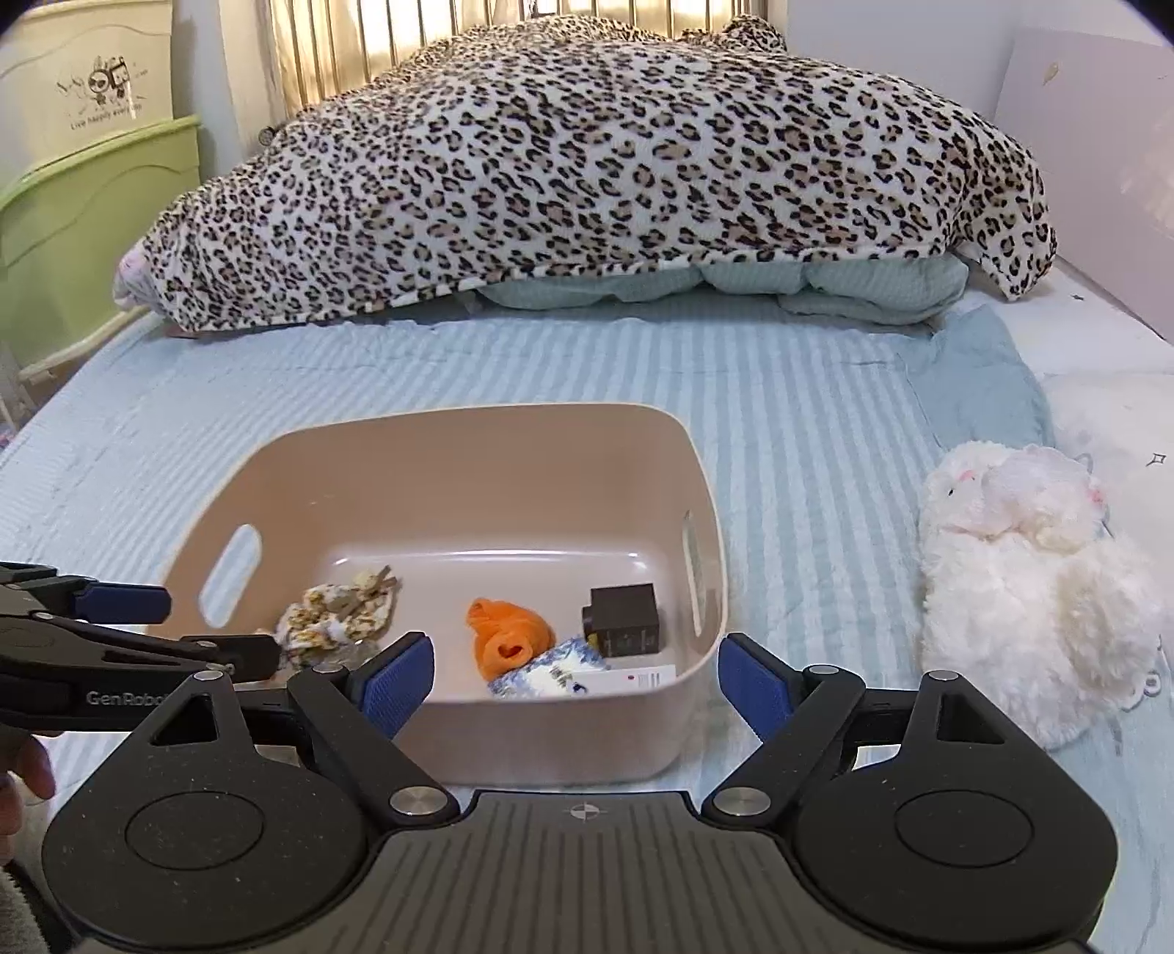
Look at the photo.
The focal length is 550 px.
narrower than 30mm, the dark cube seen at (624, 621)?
no
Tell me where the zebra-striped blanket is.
The blanket is leopard print, not zebra-striped; it's at the back of the bed.
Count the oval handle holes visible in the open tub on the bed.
There are two handle holes visible in the tub.
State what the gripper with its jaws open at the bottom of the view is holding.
It isn't holding anything; its jaws are open and empty.
